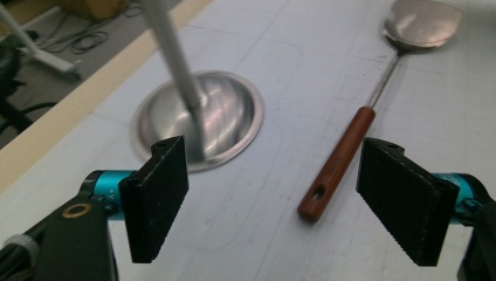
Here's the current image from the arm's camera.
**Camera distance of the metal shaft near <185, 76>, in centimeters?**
23.8 centimeters

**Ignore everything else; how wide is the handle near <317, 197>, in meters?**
0.016 meters

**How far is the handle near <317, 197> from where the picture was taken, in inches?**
7.8 inches

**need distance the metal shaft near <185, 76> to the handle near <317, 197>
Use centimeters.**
15.9 centimeters

